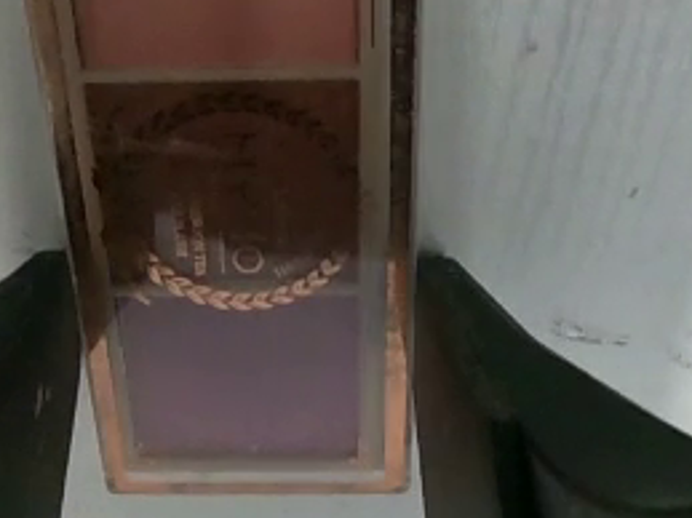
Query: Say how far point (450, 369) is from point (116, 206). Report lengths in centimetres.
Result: 5.2 centimetres
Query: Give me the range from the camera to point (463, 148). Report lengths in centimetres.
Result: 13.8 centimetres
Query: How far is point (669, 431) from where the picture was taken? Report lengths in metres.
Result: 0.089 metres
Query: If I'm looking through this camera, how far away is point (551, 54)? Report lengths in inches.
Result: 5.2 inches
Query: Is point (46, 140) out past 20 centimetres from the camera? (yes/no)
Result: No
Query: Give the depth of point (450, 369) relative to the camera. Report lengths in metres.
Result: 0.110 metres
